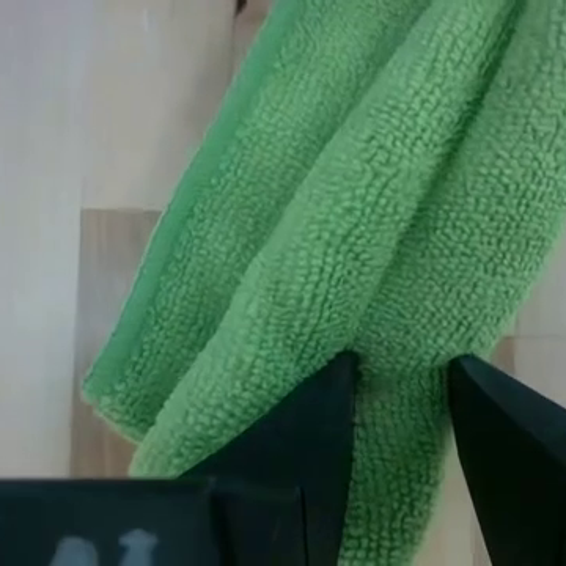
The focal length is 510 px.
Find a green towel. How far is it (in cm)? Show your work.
Position in the image: (401, 321)
Endpoints: (201, 147), (524, 296)
Size in pixels = √((524 − 201)² + (296 − 147)²) = 356 px
True size ≈ 6.8 cm
Depth = focal length × true size / size in pixels = 510 × 6.8 / 356 = 9.7 cm
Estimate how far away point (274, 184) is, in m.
0.098
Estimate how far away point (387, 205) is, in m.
0.092
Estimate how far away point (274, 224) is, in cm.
9.8
